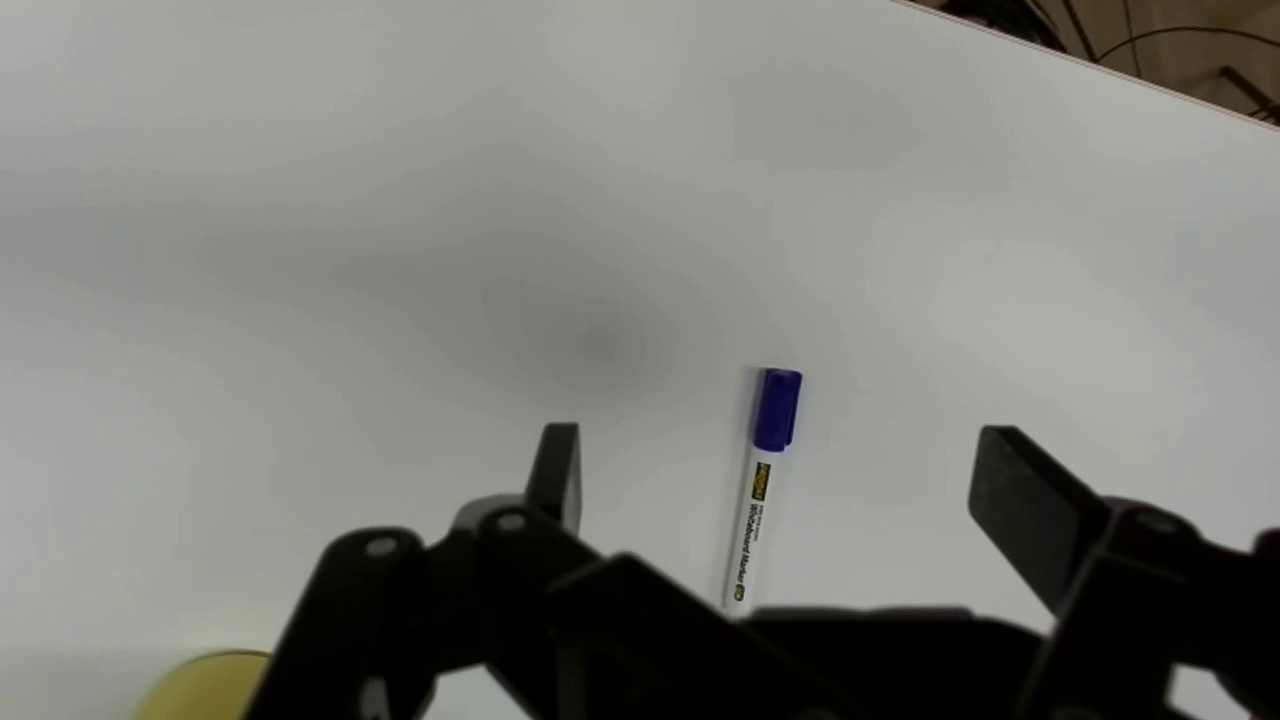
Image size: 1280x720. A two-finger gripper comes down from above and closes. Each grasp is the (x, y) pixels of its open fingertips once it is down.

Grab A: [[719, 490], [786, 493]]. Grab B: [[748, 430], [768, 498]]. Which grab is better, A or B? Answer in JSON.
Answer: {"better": "A", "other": "too_narrow"}

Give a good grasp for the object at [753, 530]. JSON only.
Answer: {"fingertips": [[719, 484], [786, 491]]}

